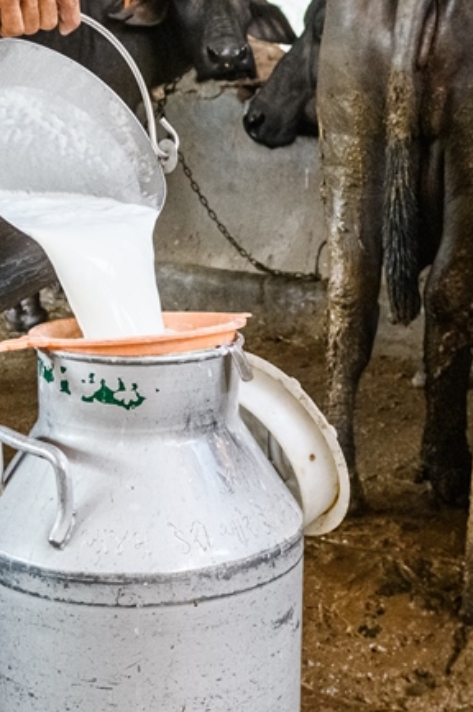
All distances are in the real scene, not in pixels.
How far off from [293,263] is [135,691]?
4.35 meters

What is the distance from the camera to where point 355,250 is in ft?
11.8

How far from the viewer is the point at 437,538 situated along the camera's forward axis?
340cm

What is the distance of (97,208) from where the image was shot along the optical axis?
208cm

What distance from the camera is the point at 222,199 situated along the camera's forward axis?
6.18 meters

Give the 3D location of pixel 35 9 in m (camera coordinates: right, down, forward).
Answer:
(-0.33, -0.56, 1.90)

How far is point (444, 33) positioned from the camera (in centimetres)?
340

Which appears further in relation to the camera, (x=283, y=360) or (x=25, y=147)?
(x=283, y=360)

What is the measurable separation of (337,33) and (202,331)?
210 cm

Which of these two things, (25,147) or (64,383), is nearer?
(64,383)

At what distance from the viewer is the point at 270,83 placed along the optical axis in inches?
229

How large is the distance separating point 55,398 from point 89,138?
1.99 feet

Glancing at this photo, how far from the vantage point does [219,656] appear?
172cm

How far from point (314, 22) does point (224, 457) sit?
4290 millimetres

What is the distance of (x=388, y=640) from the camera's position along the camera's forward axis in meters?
2.80

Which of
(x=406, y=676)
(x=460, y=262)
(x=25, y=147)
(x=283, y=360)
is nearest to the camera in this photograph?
(x=25, y=147)

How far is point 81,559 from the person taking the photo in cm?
166

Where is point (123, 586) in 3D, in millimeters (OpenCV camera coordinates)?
(-159, 326, 1655)

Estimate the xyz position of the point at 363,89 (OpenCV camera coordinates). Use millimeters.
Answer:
(379, -794, 3535)

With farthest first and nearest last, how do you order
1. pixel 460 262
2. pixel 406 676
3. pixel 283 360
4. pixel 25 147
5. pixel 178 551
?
pixel 283 360, pixel 460 262, pixel 406 676, pixel 25 147, pixel 178 551

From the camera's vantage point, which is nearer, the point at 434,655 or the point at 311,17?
the point at 434,655

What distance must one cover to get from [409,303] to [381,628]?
106cm

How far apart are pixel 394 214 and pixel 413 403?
61.6 inches
